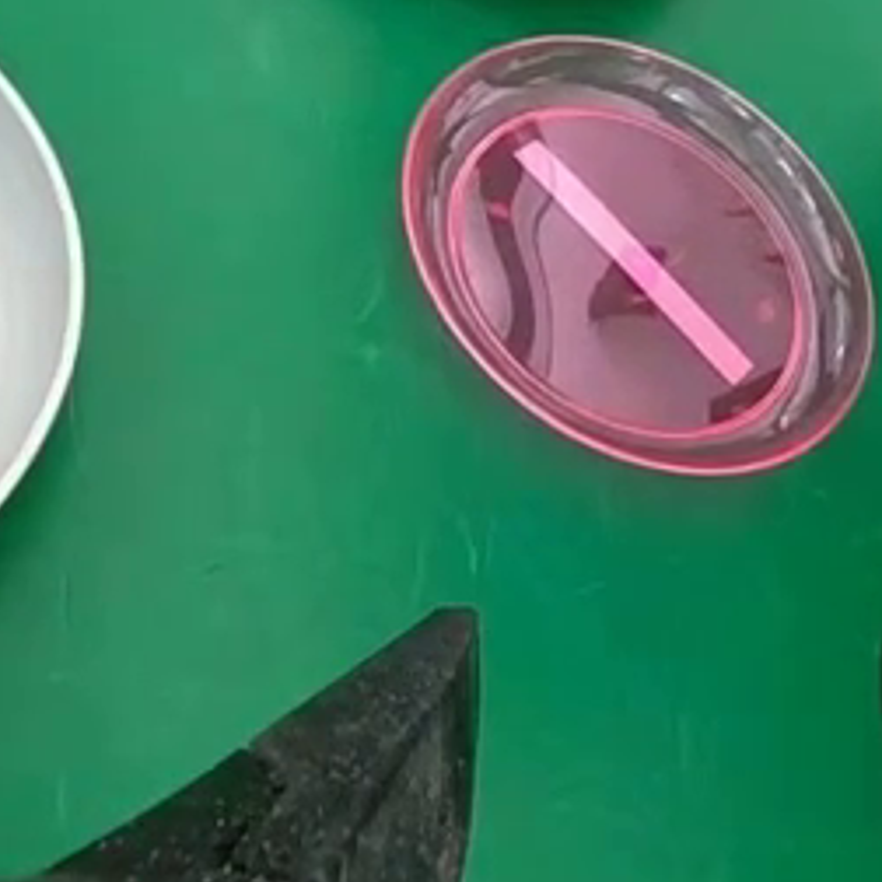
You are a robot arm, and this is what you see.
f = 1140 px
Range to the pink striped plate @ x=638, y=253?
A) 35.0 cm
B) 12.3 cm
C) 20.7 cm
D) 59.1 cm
A) 35.0 cm
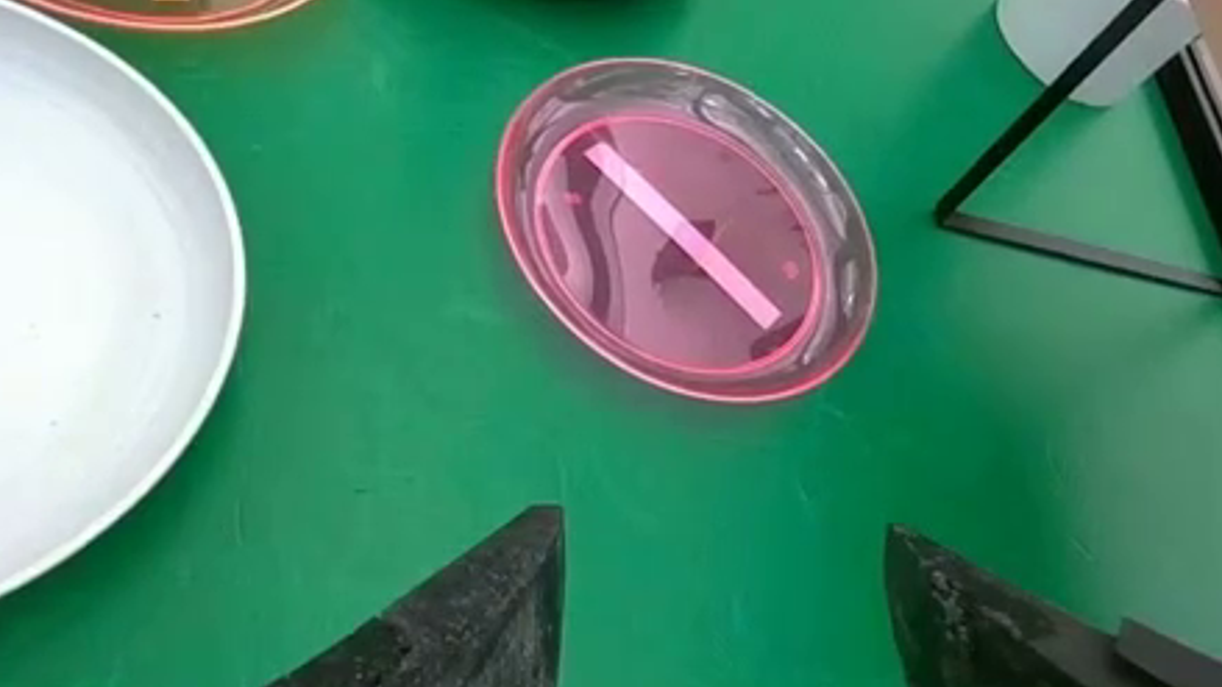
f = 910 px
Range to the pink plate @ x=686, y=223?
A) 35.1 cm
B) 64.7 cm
A) 35.1 cm
